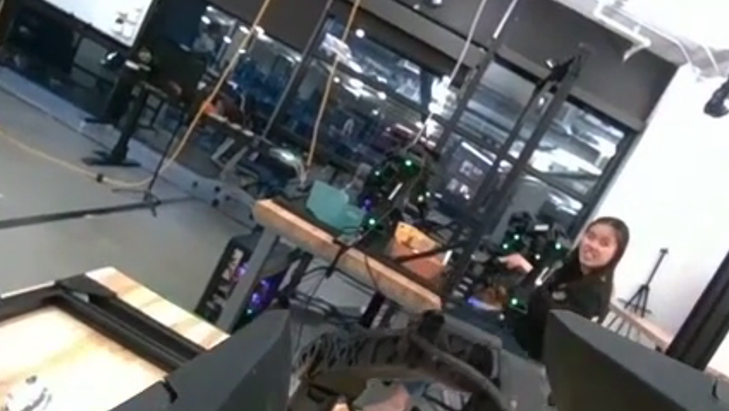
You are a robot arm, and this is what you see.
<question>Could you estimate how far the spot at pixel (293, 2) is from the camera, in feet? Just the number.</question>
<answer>15.2</answer>
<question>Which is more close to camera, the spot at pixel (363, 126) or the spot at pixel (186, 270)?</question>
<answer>spot at pixel (186, 270)</answer>
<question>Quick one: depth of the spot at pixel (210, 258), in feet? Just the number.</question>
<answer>12.0</answer>
